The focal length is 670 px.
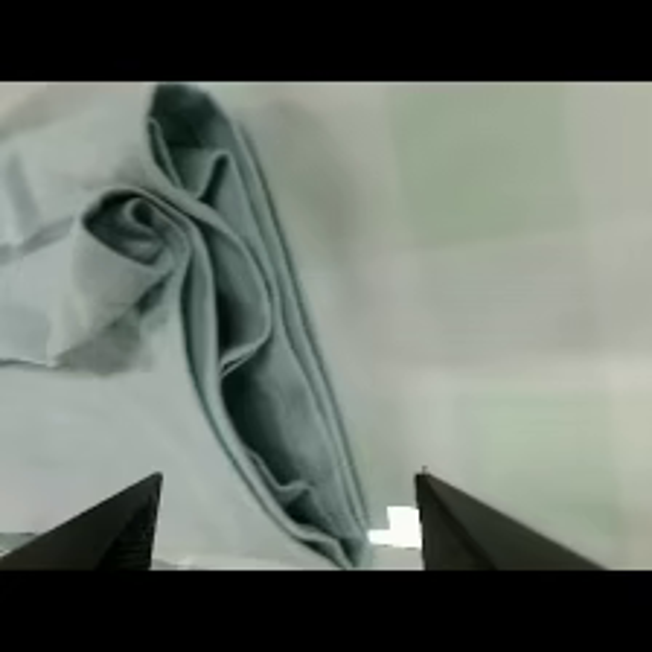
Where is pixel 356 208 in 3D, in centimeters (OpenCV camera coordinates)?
(2.1, -4.4, 18.9)

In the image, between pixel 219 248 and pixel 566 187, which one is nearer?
pixel 566 187

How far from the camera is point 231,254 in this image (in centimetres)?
22.0

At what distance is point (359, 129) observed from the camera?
7.09 inches

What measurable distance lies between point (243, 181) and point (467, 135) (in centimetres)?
7.2

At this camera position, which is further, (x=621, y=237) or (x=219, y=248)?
(x=219, y=248)

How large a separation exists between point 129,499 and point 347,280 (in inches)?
3.52

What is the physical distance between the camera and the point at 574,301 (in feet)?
0.543

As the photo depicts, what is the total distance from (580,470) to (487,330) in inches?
1.82

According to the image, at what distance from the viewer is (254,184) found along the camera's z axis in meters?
0.205

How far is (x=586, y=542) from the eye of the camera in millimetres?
191

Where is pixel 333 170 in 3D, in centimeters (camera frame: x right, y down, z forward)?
(1.4, -5.5, 18.9)

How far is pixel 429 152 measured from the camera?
0.561 feet

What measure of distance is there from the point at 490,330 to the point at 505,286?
0.044ft

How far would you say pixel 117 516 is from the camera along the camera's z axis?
0.160 meters

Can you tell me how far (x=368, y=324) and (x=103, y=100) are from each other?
0.116 meters

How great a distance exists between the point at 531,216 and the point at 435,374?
5.4 cm

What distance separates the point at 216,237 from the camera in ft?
0.722

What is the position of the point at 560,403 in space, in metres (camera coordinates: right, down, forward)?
(0.074, 0.011, 0.179)

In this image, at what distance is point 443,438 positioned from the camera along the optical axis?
0.205 m
